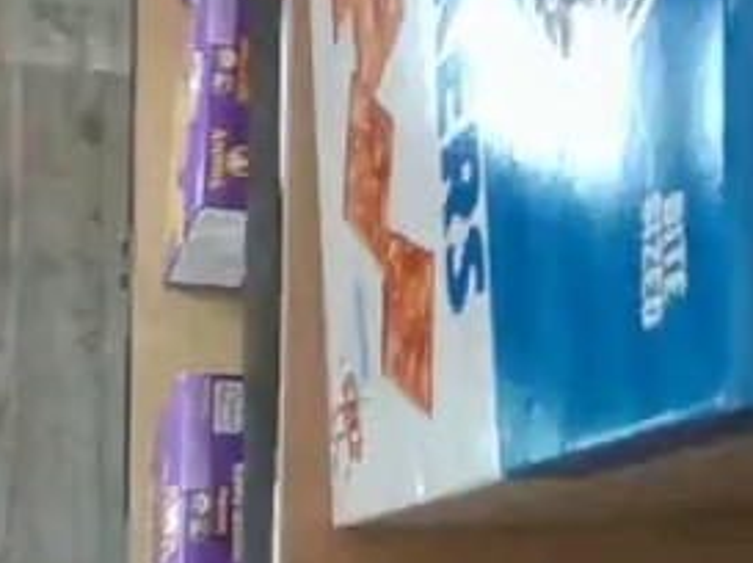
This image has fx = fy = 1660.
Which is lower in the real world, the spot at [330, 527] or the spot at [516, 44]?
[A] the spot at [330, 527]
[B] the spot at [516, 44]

[A]

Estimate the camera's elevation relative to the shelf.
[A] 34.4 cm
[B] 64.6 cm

[A]

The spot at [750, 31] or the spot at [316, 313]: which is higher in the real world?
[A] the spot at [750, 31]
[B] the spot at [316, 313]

[A]

